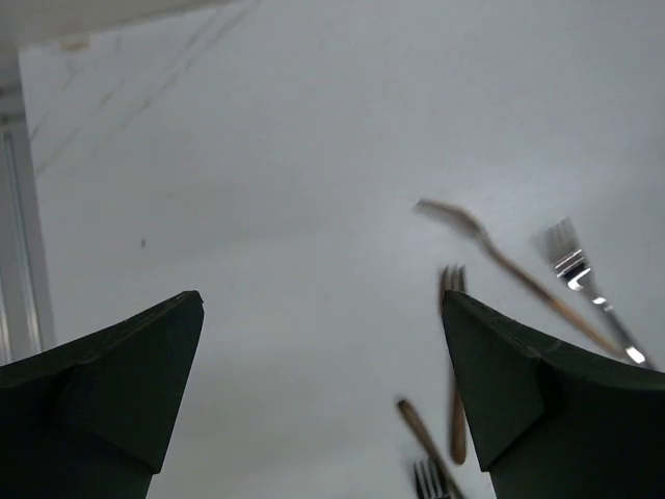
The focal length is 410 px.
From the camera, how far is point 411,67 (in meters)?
0.374

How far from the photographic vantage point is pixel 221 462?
1.139 ft

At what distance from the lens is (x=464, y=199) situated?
1.181ft

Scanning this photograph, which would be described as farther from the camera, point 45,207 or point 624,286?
point 45,207

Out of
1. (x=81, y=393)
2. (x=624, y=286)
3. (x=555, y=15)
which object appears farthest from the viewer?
(x=555, y=15)

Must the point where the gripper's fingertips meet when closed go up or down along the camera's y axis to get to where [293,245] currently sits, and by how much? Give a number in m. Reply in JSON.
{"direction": "up", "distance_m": 0.025}

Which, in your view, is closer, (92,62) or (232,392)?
(232,392)

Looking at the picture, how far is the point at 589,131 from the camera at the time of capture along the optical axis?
36.1 cm

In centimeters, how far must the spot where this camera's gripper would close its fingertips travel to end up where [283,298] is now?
21.4

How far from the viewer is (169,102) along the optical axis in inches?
14.99

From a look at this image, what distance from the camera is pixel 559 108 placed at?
1.194 ft

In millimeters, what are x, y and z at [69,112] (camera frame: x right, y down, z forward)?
(-254, -136, 384)

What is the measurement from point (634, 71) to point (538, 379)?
0.414 m

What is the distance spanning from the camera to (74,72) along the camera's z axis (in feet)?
1.271

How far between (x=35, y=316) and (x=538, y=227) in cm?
47.0

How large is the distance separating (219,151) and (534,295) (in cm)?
30.9

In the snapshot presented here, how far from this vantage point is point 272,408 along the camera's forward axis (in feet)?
1.148

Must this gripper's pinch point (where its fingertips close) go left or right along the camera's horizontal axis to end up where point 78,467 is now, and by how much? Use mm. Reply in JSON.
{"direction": "left", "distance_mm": 44}

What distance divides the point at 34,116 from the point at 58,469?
0.428 meters

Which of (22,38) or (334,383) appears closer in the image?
(334,383)

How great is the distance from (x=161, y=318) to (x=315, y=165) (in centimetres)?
27.4

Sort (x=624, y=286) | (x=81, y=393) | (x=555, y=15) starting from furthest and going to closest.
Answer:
(x=555, y=15) → (x=624, y=286) → (x=81, y=393)

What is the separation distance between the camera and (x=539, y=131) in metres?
0.363

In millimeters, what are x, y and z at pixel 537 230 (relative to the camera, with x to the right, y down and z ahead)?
(177, -22, 354)

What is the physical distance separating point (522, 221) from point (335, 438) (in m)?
0.248

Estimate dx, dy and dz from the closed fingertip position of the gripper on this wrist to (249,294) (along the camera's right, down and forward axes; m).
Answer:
(-0.070, 0.019, 0.211)

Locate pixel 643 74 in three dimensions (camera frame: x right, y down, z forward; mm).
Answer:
(278, -163, 363)
